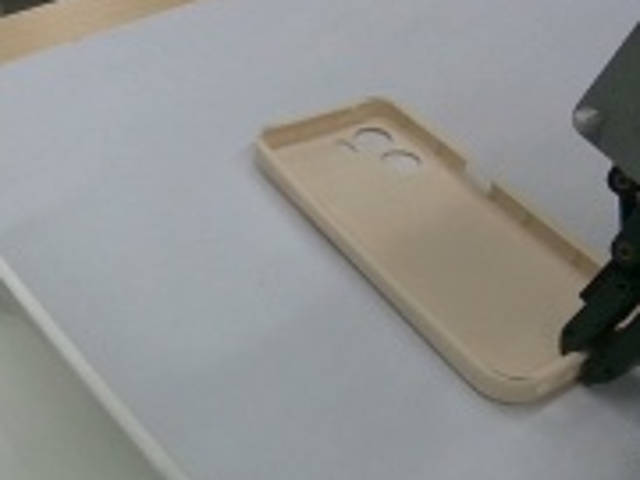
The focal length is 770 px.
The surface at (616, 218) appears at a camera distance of 352 mm.
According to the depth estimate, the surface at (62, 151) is 349 mm from the camera.
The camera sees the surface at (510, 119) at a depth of 407 mm.
